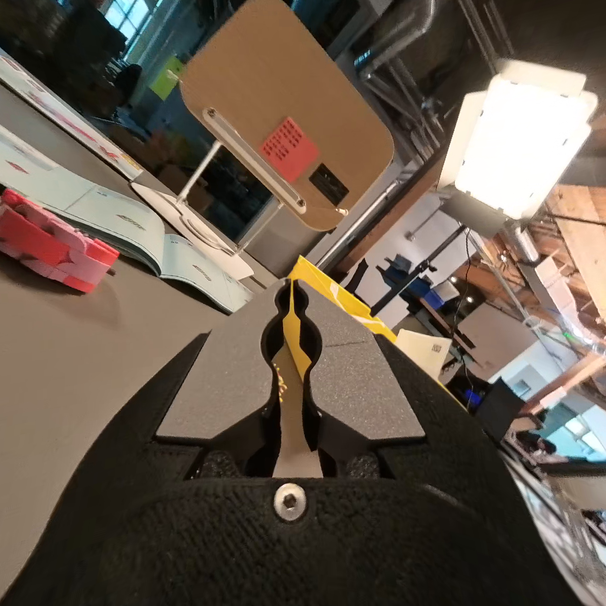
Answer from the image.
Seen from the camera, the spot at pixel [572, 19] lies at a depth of 81.8 in.
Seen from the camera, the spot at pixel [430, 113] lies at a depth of 115.6 in.
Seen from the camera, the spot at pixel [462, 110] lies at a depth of 25.8 in.
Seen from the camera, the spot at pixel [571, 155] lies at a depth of 21.9 in.
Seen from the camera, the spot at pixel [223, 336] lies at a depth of 3.7 in.
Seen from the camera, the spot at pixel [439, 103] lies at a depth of 111.8 in.
